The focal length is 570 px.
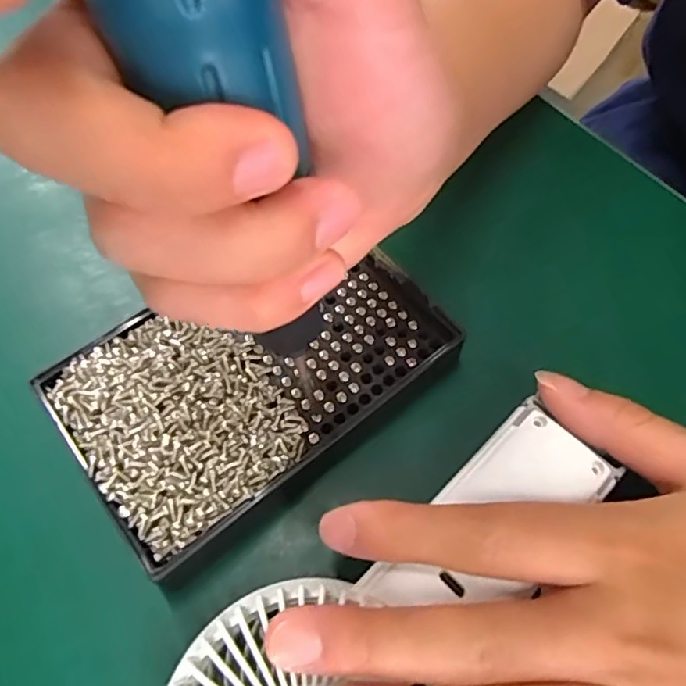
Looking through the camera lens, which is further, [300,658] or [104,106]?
[300,658]

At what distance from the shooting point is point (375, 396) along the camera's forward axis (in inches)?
8.43

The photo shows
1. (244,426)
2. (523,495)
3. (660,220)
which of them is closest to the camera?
(523,495)

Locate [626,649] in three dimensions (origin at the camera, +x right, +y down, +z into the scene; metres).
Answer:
(0.073, 0.079, 0.147)

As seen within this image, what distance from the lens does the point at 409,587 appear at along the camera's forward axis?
165 mm

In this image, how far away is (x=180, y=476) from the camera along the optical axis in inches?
7.41

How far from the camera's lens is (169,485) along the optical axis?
0.608ft

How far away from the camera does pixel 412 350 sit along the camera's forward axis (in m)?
0.224

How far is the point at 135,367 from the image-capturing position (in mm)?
206

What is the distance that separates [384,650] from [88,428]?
0.123 m

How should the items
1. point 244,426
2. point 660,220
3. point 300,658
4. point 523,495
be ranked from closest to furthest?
point 300,658 → point 523,495 → point 244,426 → point 660,220

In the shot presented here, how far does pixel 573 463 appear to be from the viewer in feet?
0.610

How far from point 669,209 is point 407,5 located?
0.727 ft

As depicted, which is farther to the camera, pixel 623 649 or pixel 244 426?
pixel 244 426

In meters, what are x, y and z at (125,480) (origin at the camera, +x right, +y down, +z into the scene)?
(-0.072, 0.045, 0.188)

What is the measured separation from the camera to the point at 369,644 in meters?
0.138

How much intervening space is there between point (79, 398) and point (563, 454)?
16.7 cm

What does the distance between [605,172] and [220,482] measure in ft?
0.767

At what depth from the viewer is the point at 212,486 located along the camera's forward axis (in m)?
0.187

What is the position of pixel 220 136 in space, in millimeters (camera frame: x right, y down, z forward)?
(-21, -35, 97)

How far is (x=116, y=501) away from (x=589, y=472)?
15.4 cm

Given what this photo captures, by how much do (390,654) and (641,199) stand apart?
24.2 cm
